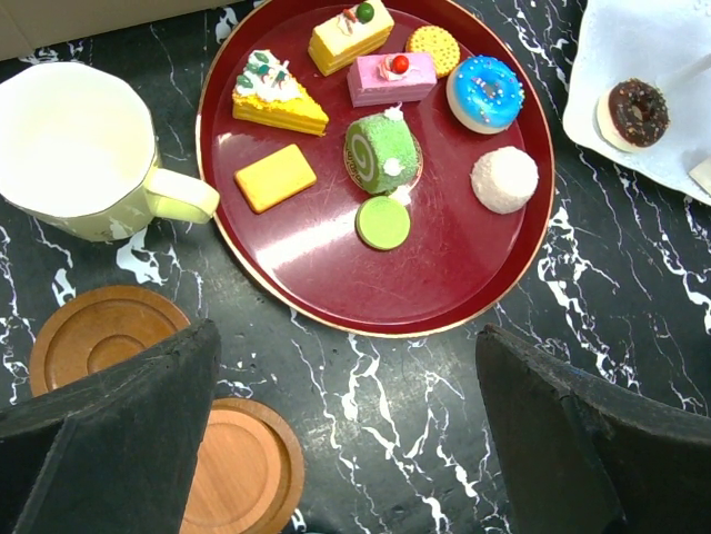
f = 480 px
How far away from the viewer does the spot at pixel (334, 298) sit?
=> 0.381 m
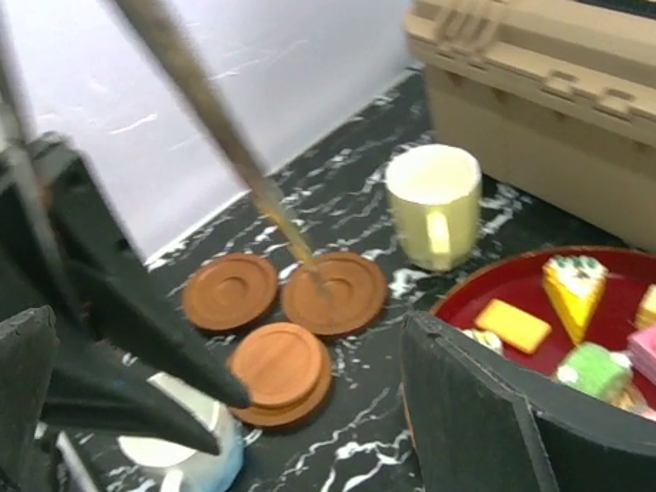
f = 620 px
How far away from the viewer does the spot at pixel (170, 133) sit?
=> 0.747 m
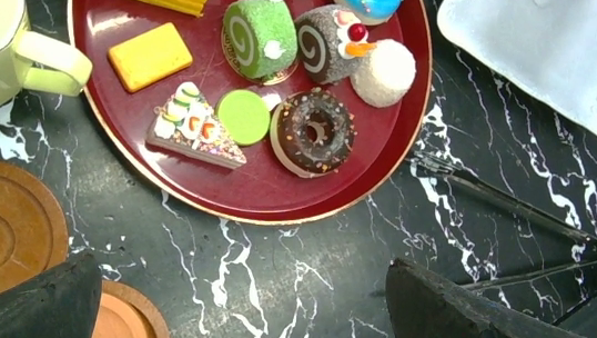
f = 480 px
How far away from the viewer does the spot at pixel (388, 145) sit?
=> 0.437 m
